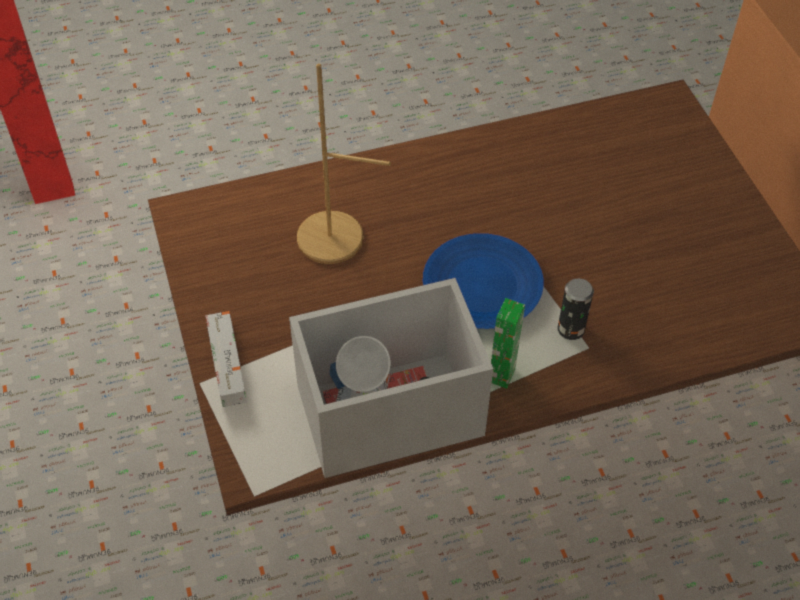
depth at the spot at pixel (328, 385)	216 cm
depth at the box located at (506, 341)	205 cm
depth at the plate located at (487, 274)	232 cm
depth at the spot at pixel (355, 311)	201 cm
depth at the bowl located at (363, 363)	202 cm
